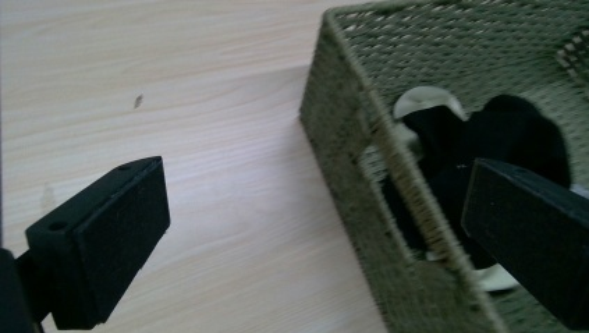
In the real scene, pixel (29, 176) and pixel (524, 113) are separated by 0.402 metres, point to point.
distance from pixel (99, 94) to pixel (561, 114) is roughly 0.520 metres
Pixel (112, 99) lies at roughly 0.286 metres from the camera.
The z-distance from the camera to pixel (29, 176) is 0.245 metres.
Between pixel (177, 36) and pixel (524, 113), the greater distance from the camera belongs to pixel (177, 36).
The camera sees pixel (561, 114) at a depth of 0.366 metres.
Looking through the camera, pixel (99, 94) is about 0.286 metres away.
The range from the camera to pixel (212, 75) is 0.316 metres.
